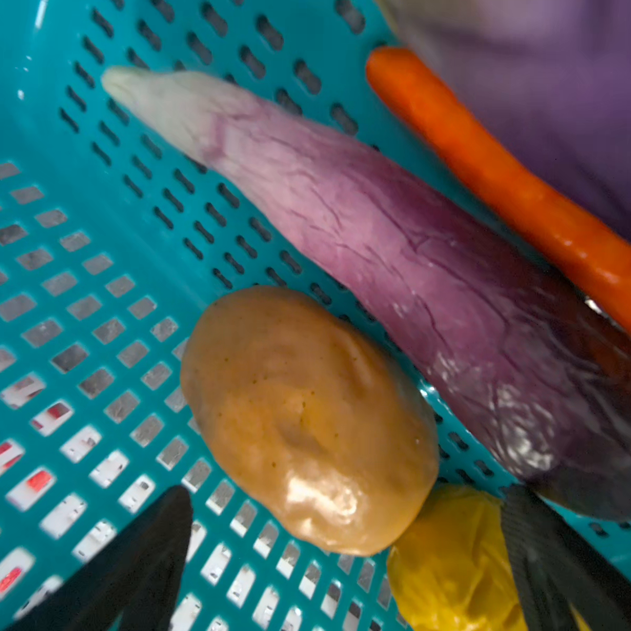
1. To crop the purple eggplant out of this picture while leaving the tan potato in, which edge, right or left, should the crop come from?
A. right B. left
A
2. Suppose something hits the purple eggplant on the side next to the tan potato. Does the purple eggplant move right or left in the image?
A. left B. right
B
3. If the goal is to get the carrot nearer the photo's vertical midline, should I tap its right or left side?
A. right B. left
A
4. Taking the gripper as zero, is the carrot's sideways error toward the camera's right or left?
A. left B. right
B
